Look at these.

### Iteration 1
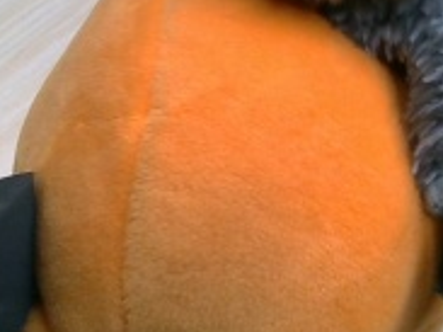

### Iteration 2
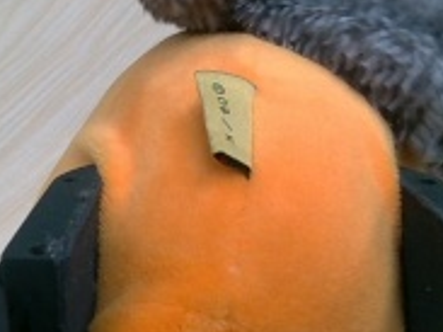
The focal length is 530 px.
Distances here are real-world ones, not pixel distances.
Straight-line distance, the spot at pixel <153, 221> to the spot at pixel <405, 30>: 6.8 cm.
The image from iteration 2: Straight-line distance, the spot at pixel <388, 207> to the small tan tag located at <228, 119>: 3.1 cm.
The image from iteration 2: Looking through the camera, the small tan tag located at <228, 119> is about 8.4 cm away.
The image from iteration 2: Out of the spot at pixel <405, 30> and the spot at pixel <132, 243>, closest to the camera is the spot at pixel <132, 243>.
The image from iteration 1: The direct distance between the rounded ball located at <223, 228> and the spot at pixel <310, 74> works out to 2.9 cm.
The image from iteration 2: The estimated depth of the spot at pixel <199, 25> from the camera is 9.6 cm.
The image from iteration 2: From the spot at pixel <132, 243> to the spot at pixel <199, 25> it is 4.1 cm.
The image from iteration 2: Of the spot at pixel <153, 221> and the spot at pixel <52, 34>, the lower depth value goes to the spot at pixel <153, 221>.
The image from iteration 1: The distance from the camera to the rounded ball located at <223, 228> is 7.6 cm.
